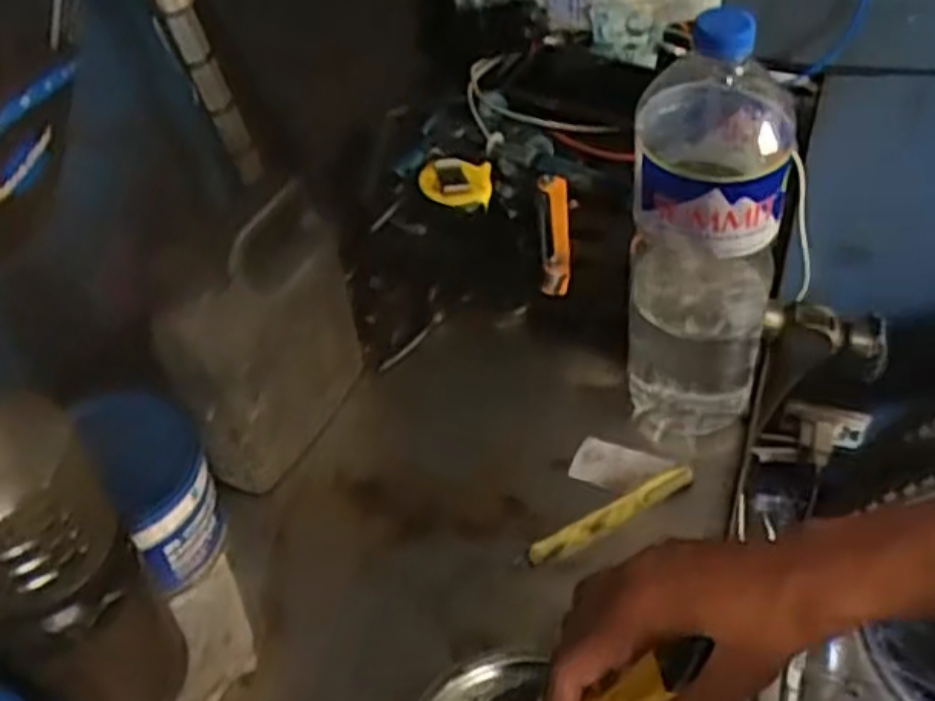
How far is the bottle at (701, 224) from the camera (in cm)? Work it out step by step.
Edge pixels: (718, 6), (707, 436)
True span ~ 27.1 cm
Span in pixels = sqrt((718 - 707)**2 + (436 - 6)**2) = 430 px
Focal length ~ 950 px
Distance from the camera = focal length * true span / span in pixels = 950 * 27.1 / 430 = 59.9 cm
